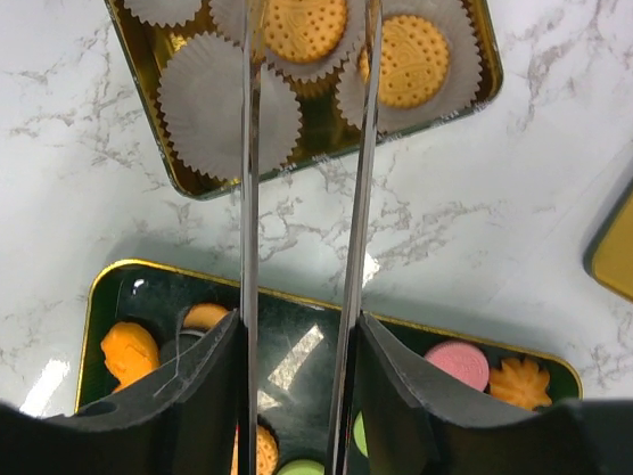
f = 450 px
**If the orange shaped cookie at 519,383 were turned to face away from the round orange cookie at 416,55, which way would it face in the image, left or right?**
right

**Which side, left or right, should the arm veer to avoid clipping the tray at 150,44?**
right

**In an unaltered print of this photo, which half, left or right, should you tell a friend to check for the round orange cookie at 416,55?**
right

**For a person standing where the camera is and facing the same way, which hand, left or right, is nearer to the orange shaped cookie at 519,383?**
right

